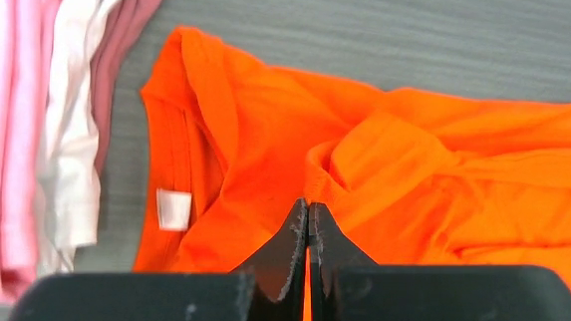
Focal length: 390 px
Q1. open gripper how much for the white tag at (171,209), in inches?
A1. Looks like 0.8 inches.

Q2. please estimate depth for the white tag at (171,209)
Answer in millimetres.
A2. Around 271 millimetres.

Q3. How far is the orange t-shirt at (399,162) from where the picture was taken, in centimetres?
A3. About 30.5 centimetres.

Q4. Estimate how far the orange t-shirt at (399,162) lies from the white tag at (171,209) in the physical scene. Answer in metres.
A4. Around 0.171 metres.

